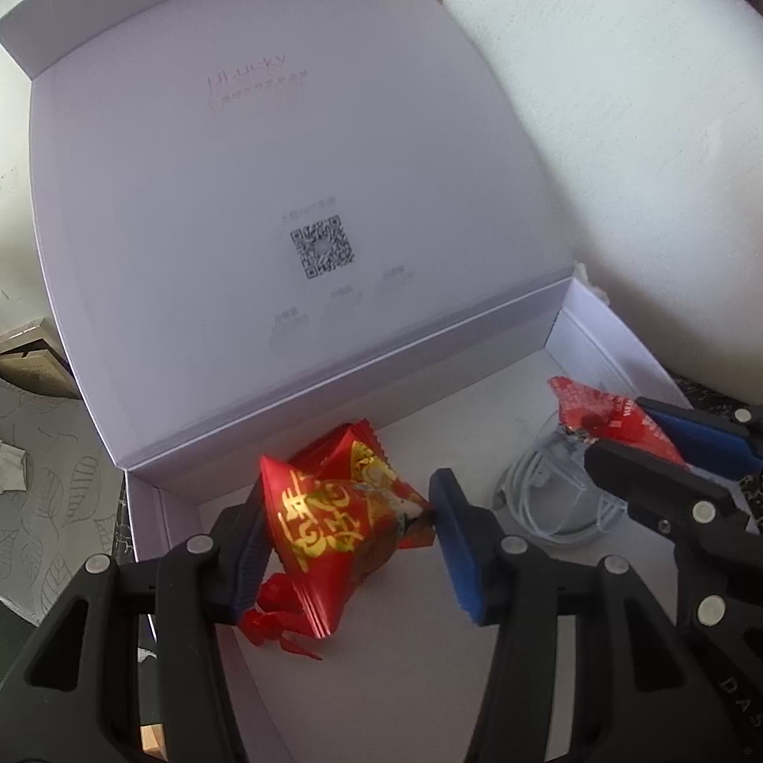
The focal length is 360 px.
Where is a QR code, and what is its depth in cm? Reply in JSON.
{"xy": [324, 246], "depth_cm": 12.1}
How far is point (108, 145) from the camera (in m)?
0.099
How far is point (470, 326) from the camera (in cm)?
14.1
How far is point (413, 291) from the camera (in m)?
0.130
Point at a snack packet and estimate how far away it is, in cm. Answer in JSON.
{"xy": [347, 510], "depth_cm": 8.4}
